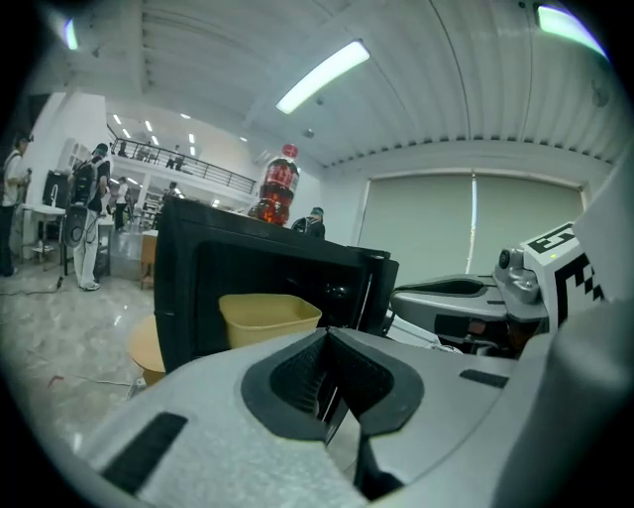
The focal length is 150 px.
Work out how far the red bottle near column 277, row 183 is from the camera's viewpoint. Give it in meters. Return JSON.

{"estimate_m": 0.22}

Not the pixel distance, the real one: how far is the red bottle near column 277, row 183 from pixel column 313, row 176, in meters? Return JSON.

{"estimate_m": 3.23}

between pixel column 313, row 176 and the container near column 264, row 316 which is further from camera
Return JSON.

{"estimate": "pixel column 313, row 176"}

